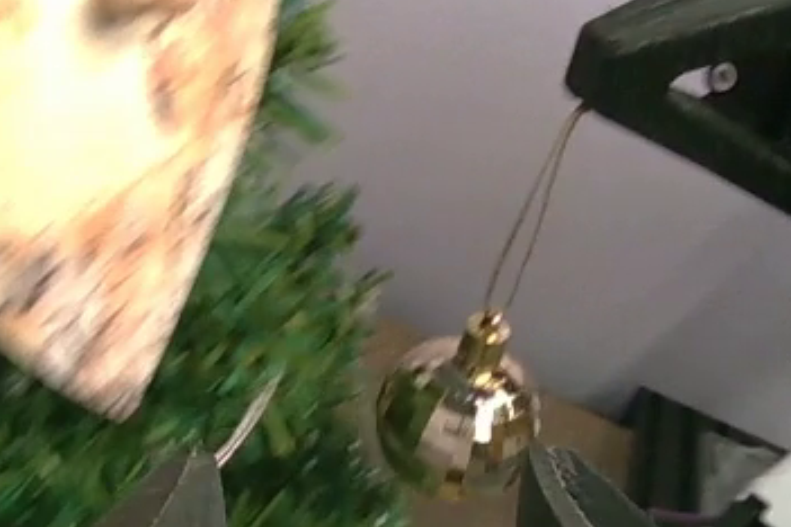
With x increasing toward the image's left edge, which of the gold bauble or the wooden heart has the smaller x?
The gold bauble.

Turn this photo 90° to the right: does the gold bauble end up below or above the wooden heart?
Below.

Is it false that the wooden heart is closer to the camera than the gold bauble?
No.

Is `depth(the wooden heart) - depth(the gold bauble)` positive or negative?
Negative.

